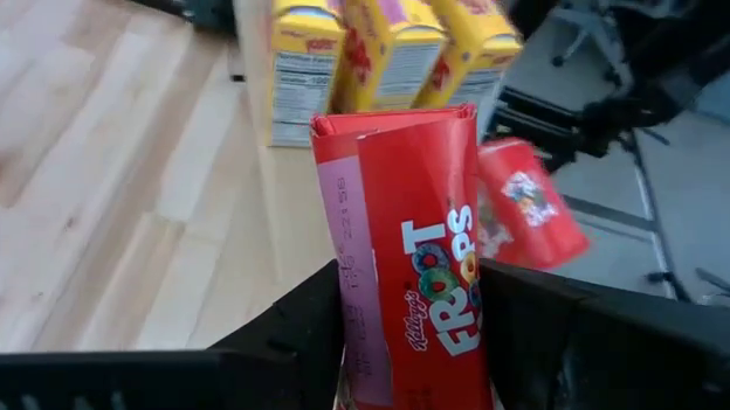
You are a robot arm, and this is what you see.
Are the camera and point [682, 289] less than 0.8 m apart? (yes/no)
No

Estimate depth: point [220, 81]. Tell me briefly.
Maybe 0.500 m.

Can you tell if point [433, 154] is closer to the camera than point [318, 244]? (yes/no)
Yes

